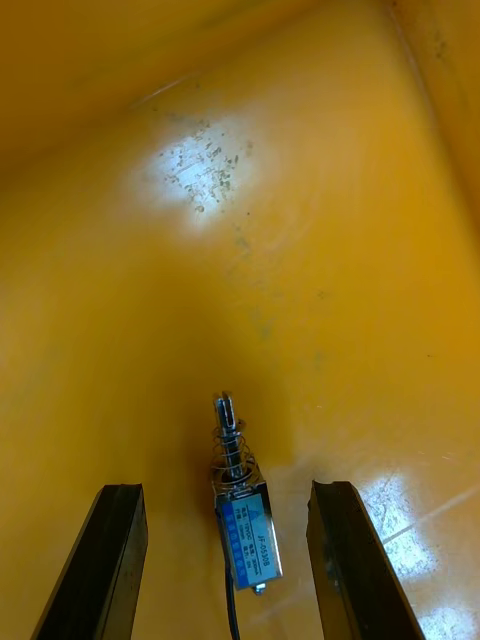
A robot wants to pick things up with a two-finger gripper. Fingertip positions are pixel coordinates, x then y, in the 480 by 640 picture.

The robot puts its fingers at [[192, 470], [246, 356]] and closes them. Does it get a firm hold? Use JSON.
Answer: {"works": false, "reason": "finger_hits_object"}

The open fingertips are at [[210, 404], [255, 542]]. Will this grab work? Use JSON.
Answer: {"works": false, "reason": "too_narrow"}

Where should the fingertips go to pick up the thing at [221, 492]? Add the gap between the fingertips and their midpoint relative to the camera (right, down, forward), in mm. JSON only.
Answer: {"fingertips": [[170, 496], [293, 467]], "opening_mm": 36, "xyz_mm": [1, 49, 113]}

